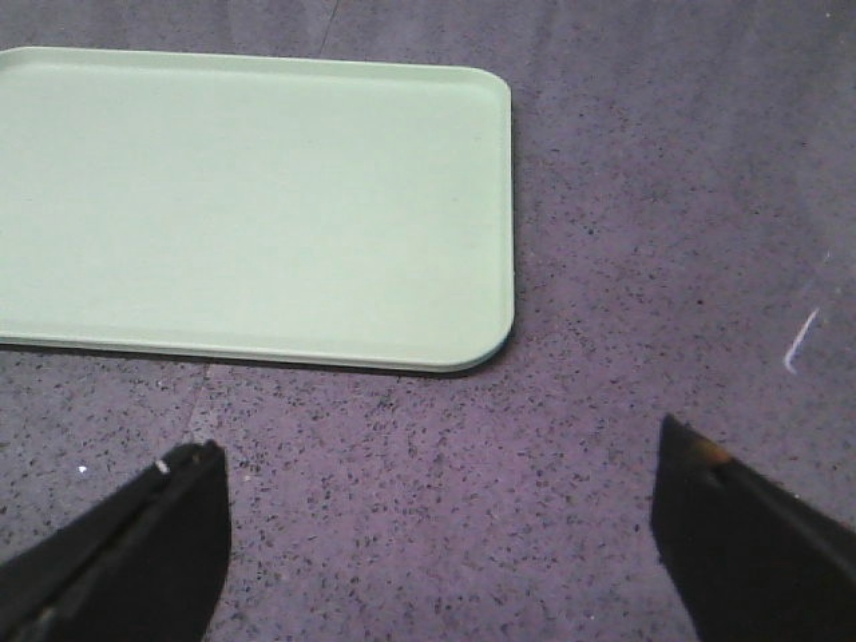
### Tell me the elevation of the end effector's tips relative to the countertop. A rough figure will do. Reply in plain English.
The drop is 14 cm.

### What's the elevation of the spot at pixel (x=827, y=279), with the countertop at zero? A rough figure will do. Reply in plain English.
It's 0 cm up.

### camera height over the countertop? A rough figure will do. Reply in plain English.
The camera is at 24 cm.

